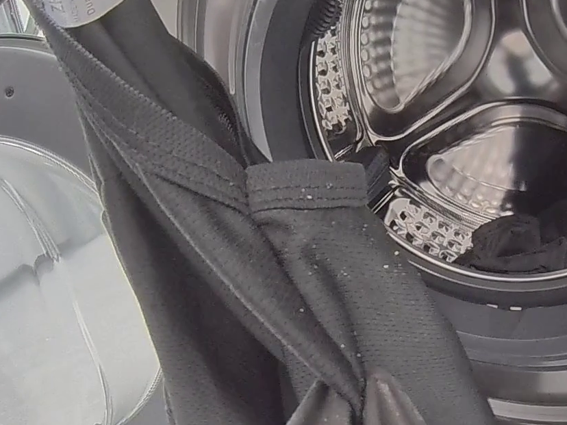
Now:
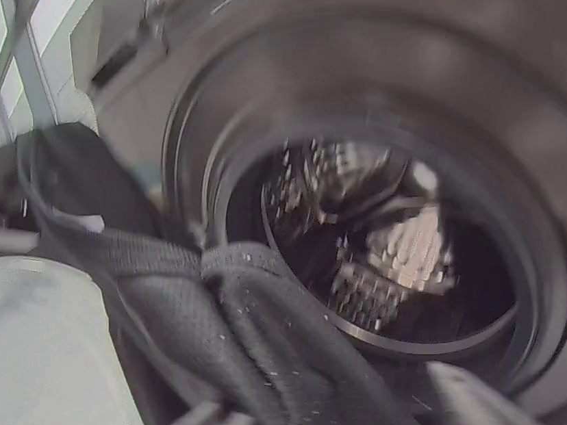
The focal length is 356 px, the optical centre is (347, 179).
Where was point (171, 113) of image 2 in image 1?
out of view
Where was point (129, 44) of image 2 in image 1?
out of view
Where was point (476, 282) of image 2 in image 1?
out of view
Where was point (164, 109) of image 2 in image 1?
out of view
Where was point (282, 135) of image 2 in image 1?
out of view
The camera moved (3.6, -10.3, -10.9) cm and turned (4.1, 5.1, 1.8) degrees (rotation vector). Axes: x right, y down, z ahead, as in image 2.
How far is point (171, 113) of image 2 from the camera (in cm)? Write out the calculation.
In image 1: out of view, so can't triangulate
Depth ≈ 31.7 cm
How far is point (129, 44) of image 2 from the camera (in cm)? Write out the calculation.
In image 1: out of view, so can't triangulate
Depth ≈ 29.8 cm
